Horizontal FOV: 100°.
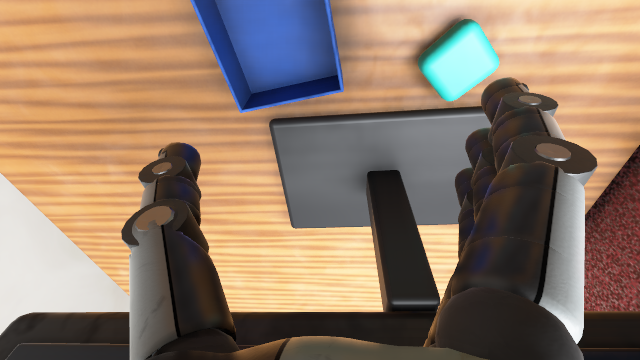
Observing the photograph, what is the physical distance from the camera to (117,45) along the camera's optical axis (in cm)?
26.2

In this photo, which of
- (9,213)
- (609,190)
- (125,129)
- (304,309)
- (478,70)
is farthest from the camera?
(9,213)

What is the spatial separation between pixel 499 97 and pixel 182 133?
0.322 m

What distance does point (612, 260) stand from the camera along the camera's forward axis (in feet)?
1.192

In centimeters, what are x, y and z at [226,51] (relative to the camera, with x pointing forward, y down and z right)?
(23.9, -11.5, -8.3)

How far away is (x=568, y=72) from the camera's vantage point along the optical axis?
263 mm

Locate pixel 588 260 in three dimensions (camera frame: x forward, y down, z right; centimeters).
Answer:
(39.9, 12.0, 39.9)

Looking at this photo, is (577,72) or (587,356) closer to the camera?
(587,356)

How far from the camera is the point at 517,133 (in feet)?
0.257

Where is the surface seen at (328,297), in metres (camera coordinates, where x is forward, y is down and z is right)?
(0.558, 0.244, 0.018)

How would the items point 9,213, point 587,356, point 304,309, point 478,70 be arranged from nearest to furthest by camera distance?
point 587,356, point 478,70, point 304,309, point 9,213

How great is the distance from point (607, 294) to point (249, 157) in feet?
1.719

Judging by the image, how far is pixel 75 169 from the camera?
0.364 metres

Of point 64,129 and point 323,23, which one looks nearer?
point 323,23

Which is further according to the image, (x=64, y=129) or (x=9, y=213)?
(x=9, y=213)

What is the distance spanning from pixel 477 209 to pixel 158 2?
29.8cm

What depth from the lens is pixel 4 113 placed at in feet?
1.030

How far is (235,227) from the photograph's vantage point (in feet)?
1.404

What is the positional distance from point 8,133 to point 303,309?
557mm

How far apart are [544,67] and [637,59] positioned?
0.082 meters

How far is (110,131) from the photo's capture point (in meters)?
0.324

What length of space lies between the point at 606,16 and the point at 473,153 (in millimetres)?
251

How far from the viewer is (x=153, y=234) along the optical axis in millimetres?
83
